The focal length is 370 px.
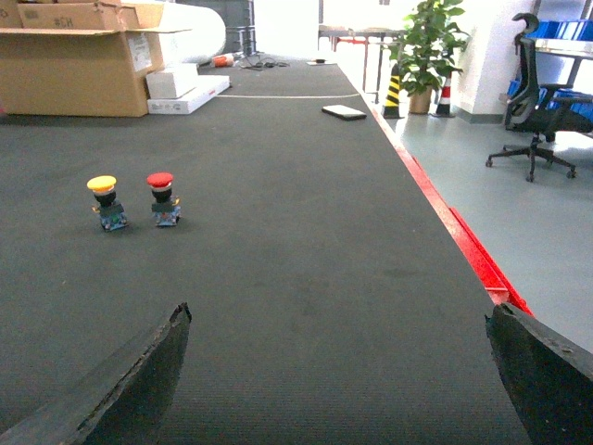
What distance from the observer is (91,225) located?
0.587 meters

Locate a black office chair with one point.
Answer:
(548,103)

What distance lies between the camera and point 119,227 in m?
0.577

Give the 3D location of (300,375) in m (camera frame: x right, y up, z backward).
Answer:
(-0.001, -0.137, -0.352)

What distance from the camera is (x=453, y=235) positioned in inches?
22.69

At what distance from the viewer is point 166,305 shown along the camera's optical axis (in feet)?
1.409

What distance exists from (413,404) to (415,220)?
1.129ft

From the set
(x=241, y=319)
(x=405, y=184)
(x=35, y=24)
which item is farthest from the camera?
(x=35, y=24)

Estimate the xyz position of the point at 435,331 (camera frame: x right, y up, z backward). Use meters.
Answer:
(0.142, -0.108, -0.397)

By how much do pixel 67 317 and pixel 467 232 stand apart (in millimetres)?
557

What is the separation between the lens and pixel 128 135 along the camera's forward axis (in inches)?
40.14

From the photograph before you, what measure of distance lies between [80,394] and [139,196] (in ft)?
2.213

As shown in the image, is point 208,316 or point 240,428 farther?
point 208,316

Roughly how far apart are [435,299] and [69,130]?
3.634 feet

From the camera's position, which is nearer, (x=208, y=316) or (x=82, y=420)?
(x=82, y=420)

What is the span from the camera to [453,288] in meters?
0.458

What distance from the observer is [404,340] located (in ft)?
1.265

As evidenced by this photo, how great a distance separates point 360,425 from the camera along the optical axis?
1.041 feet
